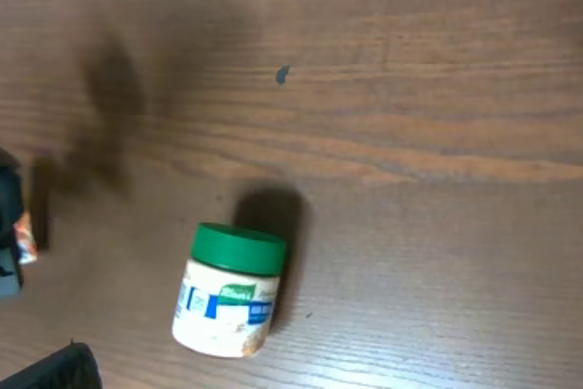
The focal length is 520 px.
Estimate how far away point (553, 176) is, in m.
0.36
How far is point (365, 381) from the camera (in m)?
0.38
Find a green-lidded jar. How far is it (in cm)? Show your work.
Location: (237, 255)
Endpoints: (213, 354), (243, 229)
Size in the image = √((243 − 213)² + (354 − 229)²) = 129 px
Real size ≈ 8.7 cm
Distance from the camera = focal length × real size / size in the image = 520 × 8.7 / 129 = 35.1 cm
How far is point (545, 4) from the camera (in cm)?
36.5
